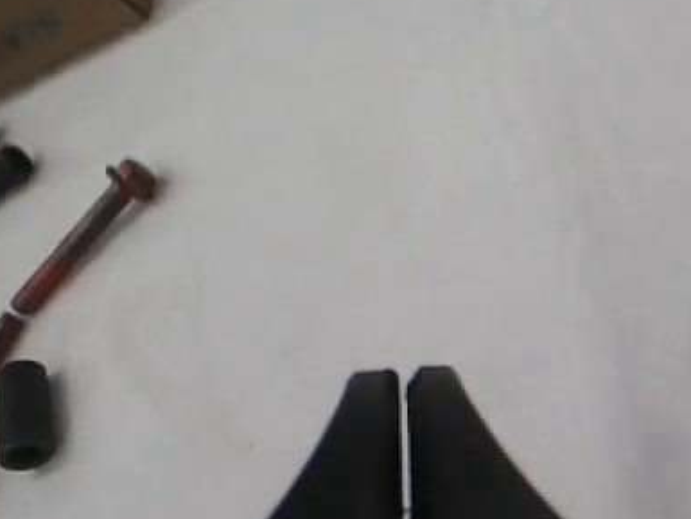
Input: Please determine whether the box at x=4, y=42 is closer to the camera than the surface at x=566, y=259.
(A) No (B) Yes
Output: (A)
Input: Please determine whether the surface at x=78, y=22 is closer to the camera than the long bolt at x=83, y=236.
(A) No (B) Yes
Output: (A)
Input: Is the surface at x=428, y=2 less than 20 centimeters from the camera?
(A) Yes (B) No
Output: (B)
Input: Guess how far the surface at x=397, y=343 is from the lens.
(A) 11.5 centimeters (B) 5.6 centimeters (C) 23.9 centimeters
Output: (C)
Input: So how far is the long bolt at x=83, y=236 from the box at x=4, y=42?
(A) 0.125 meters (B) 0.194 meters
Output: (A)
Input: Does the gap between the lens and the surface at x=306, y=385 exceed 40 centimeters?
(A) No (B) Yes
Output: (A)
